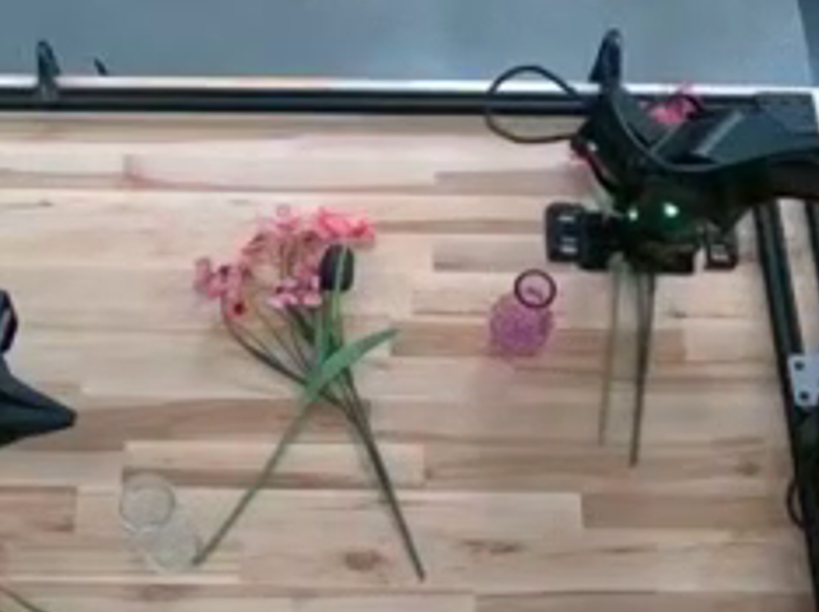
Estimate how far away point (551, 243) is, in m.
1.012
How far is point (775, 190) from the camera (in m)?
0.825
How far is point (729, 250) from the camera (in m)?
1.026
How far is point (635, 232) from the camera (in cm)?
98.8
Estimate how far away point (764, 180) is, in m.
0.826
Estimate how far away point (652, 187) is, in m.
0.893
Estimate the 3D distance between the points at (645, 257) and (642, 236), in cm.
4.1
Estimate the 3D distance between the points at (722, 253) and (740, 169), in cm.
21.1
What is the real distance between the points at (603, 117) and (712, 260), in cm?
19.5
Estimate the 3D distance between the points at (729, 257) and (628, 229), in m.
0.107
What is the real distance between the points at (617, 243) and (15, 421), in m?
0.552
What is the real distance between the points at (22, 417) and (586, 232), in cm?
51.9
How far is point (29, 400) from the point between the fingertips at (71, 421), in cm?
3.6
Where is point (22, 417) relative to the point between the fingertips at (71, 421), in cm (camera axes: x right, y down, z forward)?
-3.5, -0.4, -1.3
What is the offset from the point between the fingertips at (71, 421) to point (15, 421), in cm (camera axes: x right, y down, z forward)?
-4.0, -0.2, -1.6
